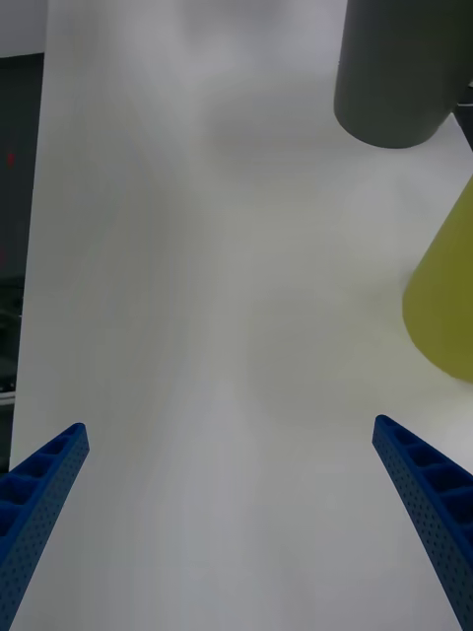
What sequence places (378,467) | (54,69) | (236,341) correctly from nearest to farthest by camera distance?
(378,467) → (236,341) → (54,69)

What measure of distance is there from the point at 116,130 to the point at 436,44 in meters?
0.405

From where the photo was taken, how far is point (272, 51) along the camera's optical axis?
62.4 cm

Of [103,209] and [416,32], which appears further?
[103,209]

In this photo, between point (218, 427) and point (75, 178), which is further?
point (75, 178)

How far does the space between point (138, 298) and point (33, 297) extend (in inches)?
4.68

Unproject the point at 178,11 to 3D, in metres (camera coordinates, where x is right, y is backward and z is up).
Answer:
(-0.093, -0.664, 0.533)

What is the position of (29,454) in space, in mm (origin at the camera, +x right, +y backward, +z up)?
(-198, -374, -132)

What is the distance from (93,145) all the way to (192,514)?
0.484 m

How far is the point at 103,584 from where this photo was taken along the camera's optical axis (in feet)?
1.092

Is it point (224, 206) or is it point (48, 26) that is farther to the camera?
point (48, 26)

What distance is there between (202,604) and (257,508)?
0.091 meters

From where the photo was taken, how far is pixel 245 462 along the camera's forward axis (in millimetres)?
377

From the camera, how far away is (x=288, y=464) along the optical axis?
377 mm

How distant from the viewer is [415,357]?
0.419 m

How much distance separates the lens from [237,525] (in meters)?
0.355

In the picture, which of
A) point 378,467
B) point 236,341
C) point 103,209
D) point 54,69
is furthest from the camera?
point 54,69

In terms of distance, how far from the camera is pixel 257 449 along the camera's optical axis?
1.254 ft

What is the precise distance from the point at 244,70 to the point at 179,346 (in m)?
0.467

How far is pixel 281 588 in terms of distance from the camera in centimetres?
33.6

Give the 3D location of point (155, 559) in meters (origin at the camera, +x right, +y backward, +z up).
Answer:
(-0.069, -0.342, -0.215)

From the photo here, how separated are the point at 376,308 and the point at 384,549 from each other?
24.3 cm

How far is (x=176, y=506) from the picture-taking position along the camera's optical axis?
0.360 metres
